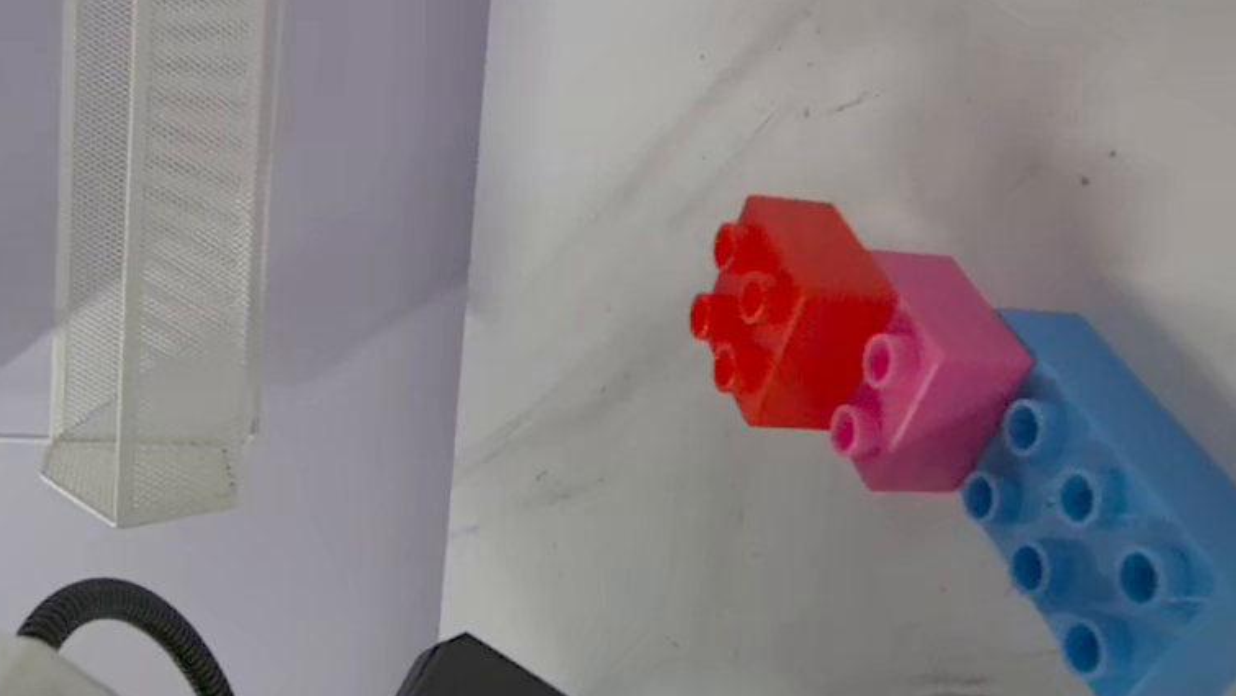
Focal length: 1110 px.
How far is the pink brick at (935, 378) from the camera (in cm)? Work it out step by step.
True size ≈ 4.0 cm
Edges: (905, 491), (964, 275)
Size in the image = √((964 - 905)² + (491 - 275)²) = 224 px
Distance from the camera = focal length × true size / size in the image = 1110 × 4.0 / 224 = 19.8 cm
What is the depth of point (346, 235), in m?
0.669
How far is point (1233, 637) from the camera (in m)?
0.169
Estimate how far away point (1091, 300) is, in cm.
21.0
